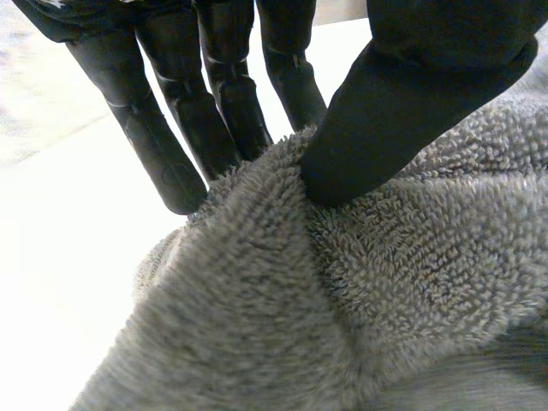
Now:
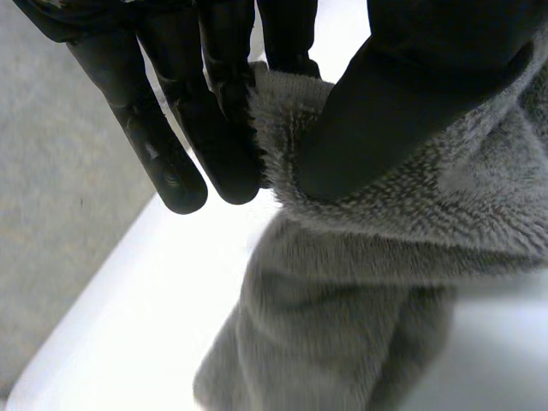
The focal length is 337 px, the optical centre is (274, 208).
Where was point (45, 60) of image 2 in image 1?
out of view
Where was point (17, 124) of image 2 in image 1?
out of view
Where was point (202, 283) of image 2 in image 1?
out of view
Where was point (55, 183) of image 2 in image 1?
out of view
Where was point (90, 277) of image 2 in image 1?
out of view
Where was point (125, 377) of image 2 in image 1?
out of view
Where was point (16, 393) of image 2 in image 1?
out of view
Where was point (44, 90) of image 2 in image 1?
out of view
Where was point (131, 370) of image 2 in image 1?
out of view
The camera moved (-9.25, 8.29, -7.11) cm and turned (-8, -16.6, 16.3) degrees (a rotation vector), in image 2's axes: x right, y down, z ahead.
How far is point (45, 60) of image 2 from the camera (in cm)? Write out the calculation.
In image 1: out of view, so can't triangulate
Depth: about 56.5 cm
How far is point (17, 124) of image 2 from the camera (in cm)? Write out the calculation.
In image 1: out of view, so can't triangulate
Depth: about 55.6 cm
